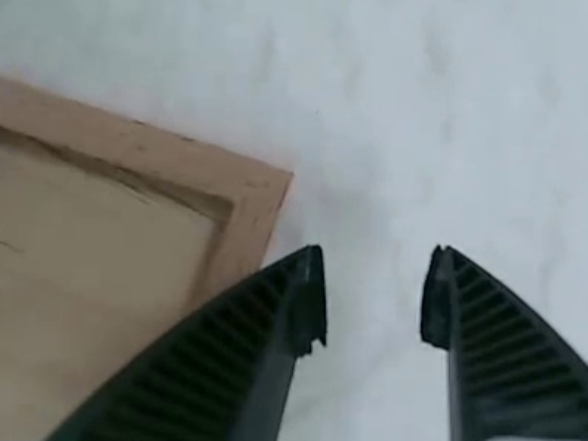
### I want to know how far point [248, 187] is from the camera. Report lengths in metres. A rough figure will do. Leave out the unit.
0.14

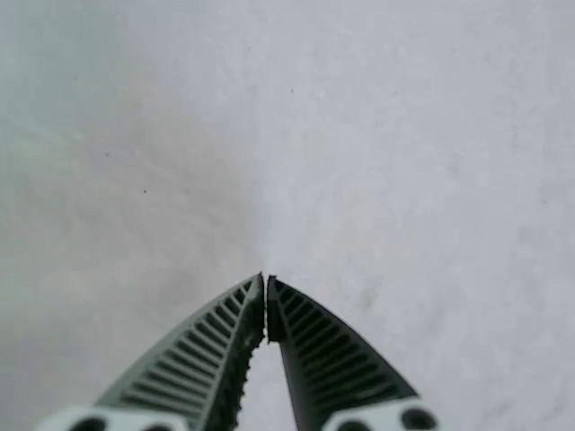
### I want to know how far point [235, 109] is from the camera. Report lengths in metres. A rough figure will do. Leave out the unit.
0.15

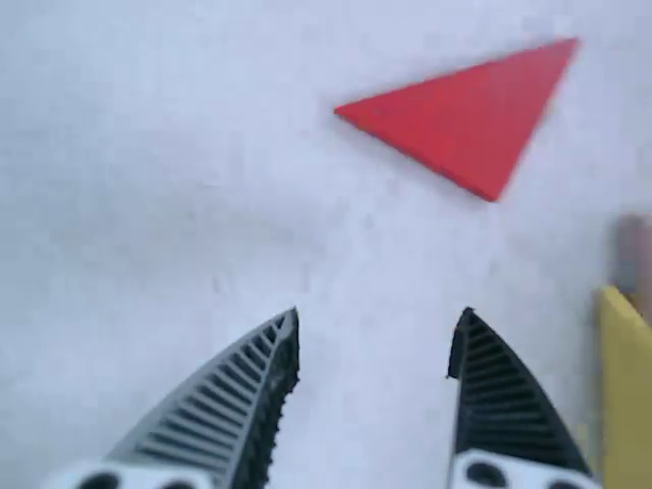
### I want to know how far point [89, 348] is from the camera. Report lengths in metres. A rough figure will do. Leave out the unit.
0.18

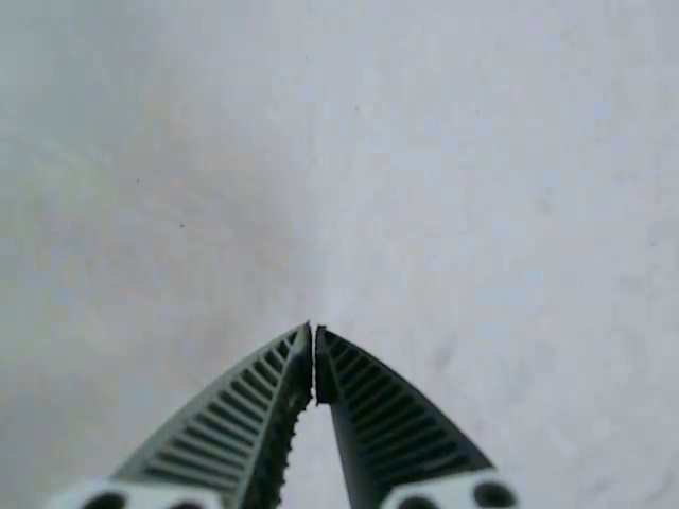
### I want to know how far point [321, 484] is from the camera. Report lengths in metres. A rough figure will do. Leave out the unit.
0.15

